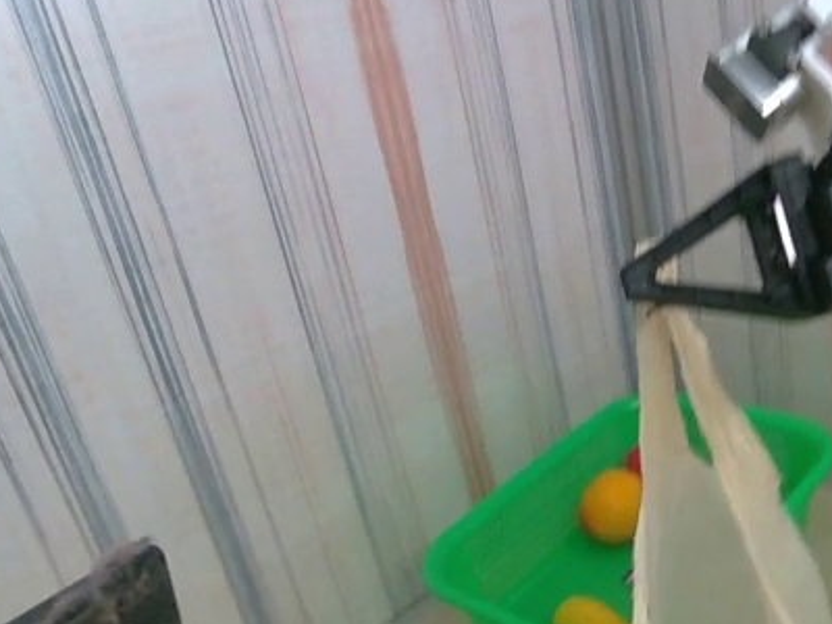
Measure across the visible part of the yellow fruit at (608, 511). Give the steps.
Actual size ≈ 7.2 cm
Edge pixels: (603, 540), (617, 469)
Size in the image = √((617 − 603)² + (540 − 469)²) = 72 px
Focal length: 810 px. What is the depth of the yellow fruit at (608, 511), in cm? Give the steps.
Distance = focal length × actual size ÷ size in the image = 810 × 7.2 ÷ 72 = 81.0 cm
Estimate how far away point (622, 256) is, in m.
1.004
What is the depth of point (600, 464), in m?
0.889
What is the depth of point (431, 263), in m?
0.812
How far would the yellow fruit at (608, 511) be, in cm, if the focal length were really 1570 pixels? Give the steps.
Distance = focal length × actual size ÷ size in the image = 1570 × 7.2 ÷ 72 = 157.0 cm
